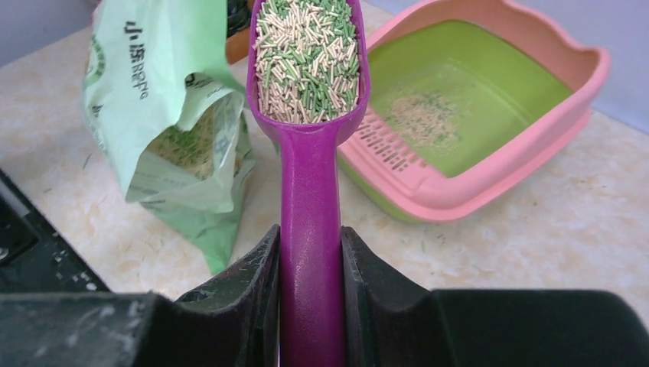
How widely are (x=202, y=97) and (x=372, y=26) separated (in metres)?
0.522

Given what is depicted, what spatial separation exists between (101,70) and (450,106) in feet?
1.593

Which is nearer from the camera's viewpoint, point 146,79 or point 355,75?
point 355,75

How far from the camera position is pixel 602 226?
0.456m

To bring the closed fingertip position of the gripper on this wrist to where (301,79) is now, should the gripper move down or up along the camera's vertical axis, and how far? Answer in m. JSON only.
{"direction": "up", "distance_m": 0.073}

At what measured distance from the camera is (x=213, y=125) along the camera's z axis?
0.272 metres

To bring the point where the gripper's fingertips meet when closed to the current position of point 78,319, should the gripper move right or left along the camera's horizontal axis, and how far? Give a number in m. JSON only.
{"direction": "left", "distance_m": 0.020}

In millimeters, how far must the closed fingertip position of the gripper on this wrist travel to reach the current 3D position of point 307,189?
31

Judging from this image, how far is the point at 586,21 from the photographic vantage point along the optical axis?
0.525 m

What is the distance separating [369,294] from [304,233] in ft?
0.165

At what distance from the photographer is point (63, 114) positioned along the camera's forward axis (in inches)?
20.33

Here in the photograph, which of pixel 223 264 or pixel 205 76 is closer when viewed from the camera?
pixel 205 76

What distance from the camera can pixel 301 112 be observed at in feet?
0.534

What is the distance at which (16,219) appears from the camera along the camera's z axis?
1.361ft

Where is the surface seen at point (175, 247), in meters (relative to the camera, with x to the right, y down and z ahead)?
(-0.187, 0.077, 0.413)

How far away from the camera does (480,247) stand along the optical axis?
43.1 centimetres

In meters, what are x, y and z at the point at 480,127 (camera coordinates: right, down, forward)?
(0.252, -0.095, 0.535)

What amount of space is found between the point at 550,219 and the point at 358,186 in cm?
27.3

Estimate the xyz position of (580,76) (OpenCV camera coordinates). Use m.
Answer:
(0.348, -0.148, 0.445)

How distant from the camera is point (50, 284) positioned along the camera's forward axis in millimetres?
379

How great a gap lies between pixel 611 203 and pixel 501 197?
165 millimetres

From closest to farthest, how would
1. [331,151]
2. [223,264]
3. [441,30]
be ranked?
1. [331,151]
2. [223,264]
3. [441,30]

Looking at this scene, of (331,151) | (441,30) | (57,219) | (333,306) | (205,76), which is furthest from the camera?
(441,30)

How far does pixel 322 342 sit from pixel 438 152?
17.57 inches

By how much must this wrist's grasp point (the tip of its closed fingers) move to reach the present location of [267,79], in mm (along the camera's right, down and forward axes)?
(-24, -73, 15)

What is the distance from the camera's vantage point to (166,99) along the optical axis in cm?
26.6

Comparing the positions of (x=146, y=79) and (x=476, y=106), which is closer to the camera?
(x=146, y=79)
